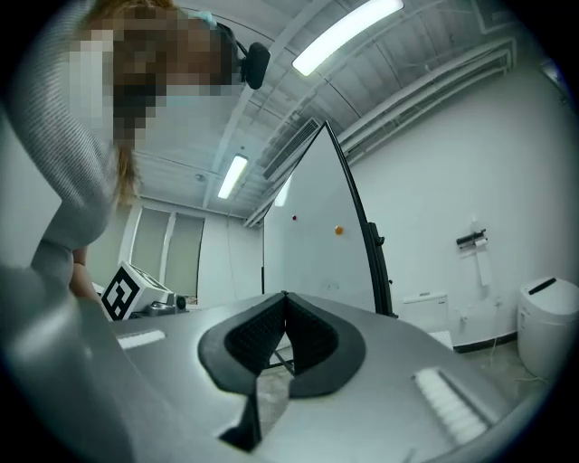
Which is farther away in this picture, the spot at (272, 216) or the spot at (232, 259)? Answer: The spot at (232, 259) is further away.
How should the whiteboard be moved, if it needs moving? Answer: Hold it by its dark frame and move it slowly
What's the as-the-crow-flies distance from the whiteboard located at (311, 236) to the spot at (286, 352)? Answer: Just about 2.06m.
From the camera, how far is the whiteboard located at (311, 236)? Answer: About 0.61m.
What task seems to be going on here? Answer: Unclear; perhaps someone handling or setting up the gripper
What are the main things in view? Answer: Person, whiteboard, toilets, ceiling lights, marker cube, black gripper jaws
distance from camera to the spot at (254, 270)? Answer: Approximately 3.34m.
